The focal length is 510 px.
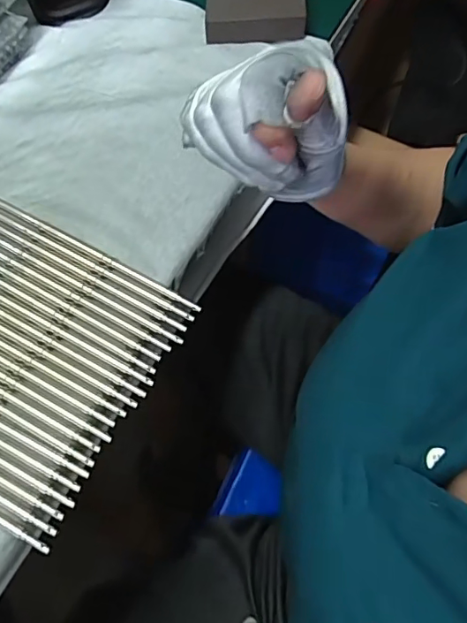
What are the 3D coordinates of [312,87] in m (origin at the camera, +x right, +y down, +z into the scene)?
(0.030, -0.088, 0.200)

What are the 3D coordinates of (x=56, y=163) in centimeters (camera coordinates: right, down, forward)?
(-16.8, -14.1, 46.5)

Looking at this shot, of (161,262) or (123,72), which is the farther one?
(123,72)

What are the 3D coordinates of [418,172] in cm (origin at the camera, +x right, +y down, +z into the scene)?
(12.4, -9.6, 35.9)

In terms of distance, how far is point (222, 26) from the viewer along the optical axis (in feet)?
1.594

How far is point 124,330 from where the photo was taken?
0.387m

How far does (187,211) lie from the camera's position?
433 mm

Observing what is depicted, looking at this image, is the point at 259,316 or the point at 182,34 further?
the point at 259,316

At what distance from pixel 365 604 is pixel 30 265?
32.9 cm

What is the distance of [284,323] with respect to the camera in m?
0.585

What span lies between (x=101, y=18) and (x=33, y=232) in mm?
266

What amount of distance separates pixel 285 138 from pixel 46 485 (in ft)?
0.887

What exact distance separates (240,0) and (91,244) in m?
0.281

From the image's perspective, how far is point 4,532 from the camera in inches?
13.21

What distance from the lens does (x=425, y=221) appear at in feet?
1.216

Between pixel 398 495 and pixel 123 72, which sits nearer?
pixel 398 495

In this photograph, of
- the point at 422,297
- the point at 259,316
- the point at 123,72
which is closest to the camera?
the point at 422,297

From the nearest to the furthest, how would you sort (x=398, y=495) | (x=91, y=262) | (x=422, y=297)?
(x=398, y=495), (x=422, y=297), (x=91, y=262)

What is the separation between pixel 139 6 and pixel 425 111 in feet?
1.335

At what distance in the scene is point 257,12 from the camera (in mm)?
477

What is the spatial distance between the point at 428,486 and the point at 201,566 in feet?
1.252

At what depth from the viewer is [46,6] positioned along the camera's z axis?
0.531 meters

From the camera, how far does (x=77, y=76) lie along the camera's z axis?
50.3 cm
